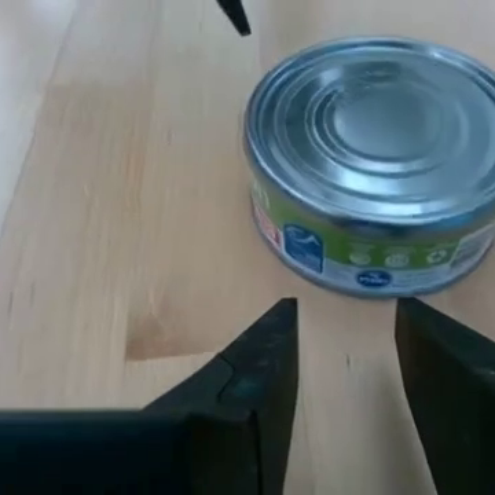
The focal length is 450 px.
<question>Estimate the distance between the camera and the can.
Options: 21.5 cm | 11.7 cm</question>
<answer>11.7 cm</answer>
<question>Which way is the can from the gripper, left or right?
Options: right | left</question>
<answer>right</answer>
<question>In the gripper frame, where vertically is the can compared with the gripper's line of pointing?
Options: up by 3.6 cm | down by 3.6 cm</question>
<answer>up by 3.6 cm</answer>
